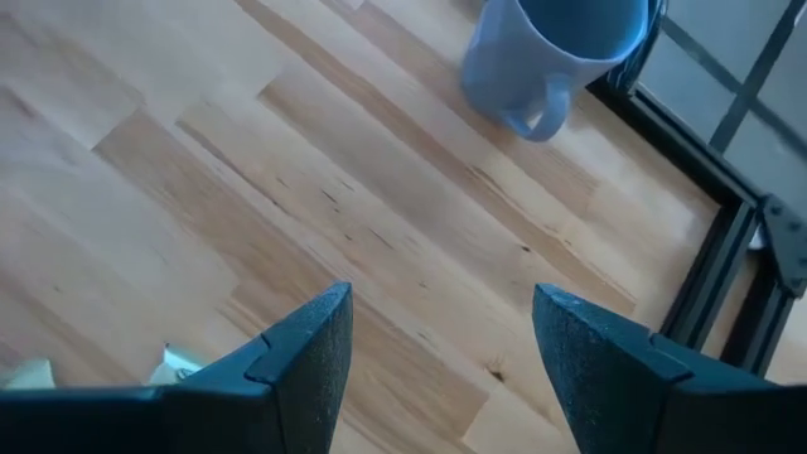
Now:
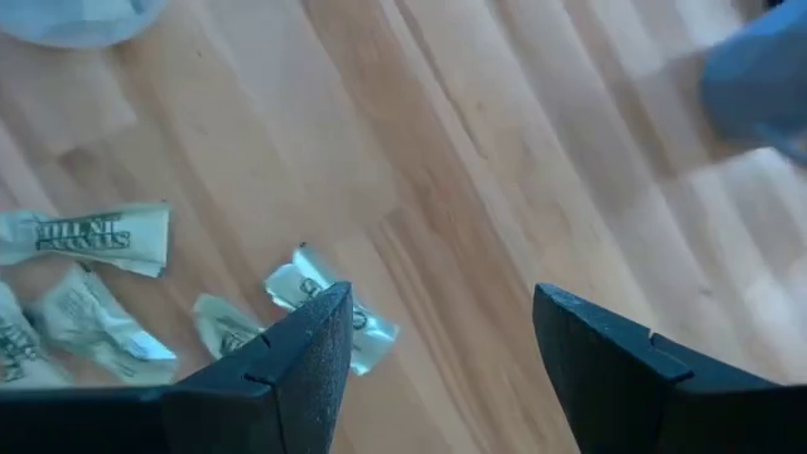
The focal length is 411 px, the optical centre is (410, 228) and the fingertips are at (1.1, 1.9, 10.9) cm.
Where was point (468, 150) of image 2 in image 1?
[281, 218]
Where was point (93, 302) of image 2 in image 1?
out of view
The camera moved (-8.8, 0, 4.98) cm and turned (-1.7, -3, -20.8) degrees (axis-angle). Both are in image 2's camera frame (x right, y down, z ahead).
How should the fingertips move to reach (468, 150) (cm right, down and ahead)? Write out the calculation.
Match in image 1: (281, 218)
Lens distortion: small
With the camera's turn undone = (281, 218) rotated by (1.7, 3, 20.8) degrees = (317, 165)
Disparity in x = 317 - 468 = -151 px
Pixels from centre = 317 - 410 = -93 px
Depth = (focal length × move right - pixels from centre × move ahead) / disparity = (411 × (-8.8) - (-93) × 4.98) / (-151) = (-3616.8 - (-463.14)) / (-151) = -3153.66 / (-151) = 20.9 cm
Right of the camera = (x - centre x) × depth / focal length = (468 - 410) × 20.9 / 411 = 2.9 cm
Down from the camera = (y - centre y) × depth / focal length = (150 - 228) × 20.9 / 411 = -4.0 cm
Offset = (right, down, depth) - fingertips = (2.9, -4.0, 20.9) - (1.1, 1.9, 10.9) = (1.8, -5.9, 10.0) cm
Between the fingers? no
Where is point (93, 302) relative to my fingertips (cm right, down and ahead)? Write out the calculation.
Match in image 1: out of view, so can't triangulate
Depth ≈ 16.0 cm
Right of the camera ≈ -12.5 cm
Down from the camera ≈ 2.9 cm
Offset = (right, down, depth) - fingertips = (-12.5, 2.9, 16.0) - (1.1, 1.9, 10.9) = (-13.6, 1.0, 5.1) cm
Between the fingers? no
